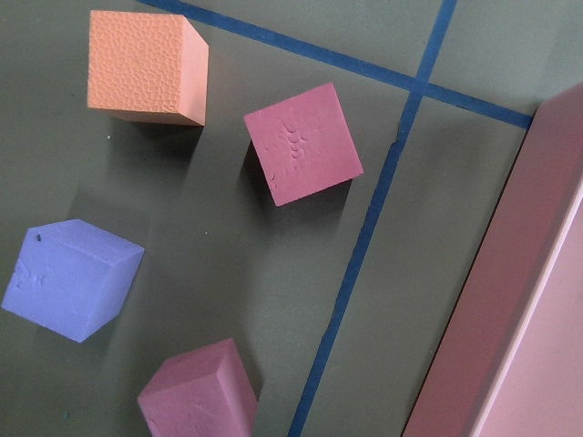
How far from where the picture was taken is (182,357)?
1.115ft

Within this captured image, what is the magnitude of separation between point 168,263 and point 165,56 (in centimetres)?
15.9

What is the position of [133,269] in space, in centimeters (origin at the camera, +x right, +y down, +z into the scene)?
(-12.5, 4.2, 33.2)

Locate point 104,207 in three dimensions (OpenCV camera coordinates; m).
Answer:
(-0.151, -0.008, 0.338)

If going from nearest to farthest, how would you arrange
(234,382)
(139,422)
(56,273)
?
(56,273), (234,382), (139,422)

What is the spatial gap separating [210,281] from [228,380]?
79mm

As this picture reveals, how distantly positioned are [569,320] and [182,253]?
0.31 m

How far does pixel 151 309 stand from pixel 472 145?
286 millimetres

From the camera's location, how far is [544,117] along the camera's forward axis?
0.30 metres

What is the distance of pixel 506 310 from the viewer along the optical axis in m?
0.25

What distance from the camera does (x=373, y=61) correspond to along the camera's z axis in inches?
12.53

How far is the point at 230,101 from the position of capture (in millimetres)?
326

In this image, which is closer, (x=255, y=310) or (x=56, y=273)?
(x=56, y=273)

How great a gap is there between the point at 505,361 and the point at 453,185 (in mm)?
139

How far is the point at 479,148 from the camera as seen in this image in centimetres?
32.1

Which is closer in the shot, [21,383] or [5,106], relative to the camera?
[5,106]

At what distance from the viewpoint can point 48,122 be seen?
0.33 meters

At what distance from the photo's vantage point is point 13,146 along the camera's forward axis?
336 mm

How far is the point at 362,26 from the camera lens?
31.6 centimetres

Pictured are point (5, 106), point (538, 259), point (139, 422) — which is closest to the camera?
point (538, 259)

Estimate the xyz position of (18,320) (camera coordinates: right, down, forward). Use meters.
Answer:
(-0.229, 0.087, 0.351)

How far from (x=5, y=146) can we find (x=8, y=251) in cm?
8.6

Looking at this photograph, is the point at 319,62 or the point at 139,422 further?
the point at 139,422
